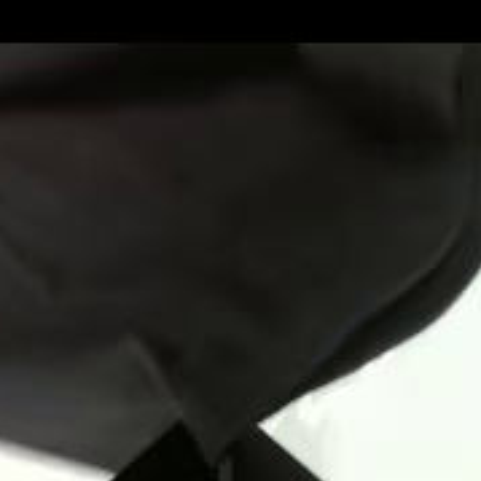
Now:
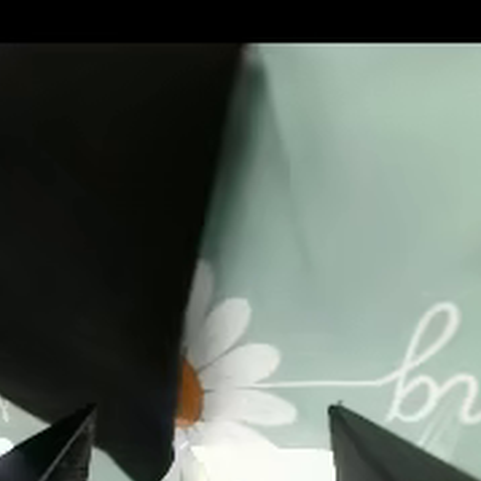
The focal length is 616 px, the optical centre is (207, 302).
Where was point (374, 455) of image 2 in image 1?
on the gripper
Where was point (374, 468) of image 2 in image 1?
on the gripper
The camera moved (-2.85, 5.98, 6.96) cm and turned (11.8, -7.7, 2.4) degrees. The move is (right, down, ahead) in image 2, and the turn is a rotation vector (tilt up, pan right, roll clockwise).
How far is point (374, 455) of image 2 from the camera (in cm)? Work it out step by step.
In image 1: it moves with the camera, so can't triangulate
Depth: about 15.6 cm
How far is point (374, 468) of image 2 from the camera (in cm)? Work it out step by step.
In image 1: it moves with the camera, so can't triangulate
Depth: about 15.7 cm
